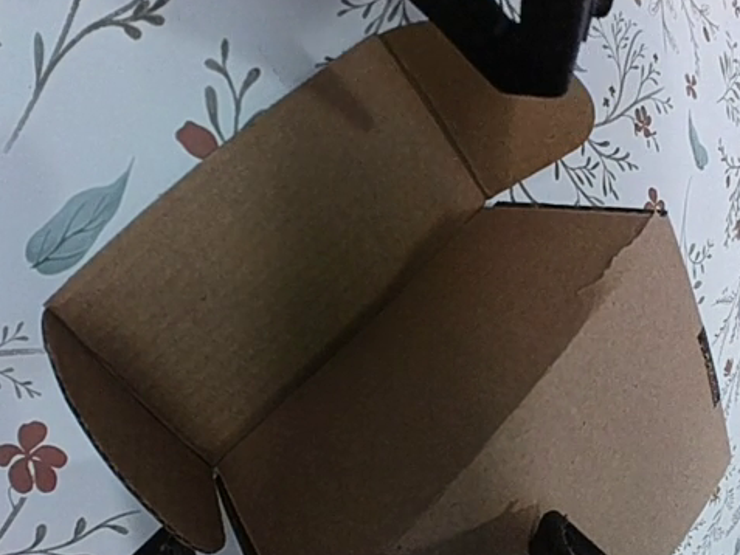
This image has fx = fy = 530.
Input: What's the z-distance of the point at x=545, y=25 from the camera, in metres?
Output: around 0.075m
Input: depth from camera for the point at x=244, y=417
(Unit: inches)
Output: around 4.8in
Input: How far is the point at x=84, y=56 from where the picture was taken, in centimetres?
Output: around 9.9cm
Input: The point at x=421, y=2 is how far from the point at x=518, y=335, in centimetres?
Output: around 6.4cm
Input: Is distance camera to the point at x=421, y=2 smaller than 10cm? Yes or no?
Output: yes
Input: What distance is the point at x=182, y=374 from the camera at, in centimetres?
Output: around 11.6cm
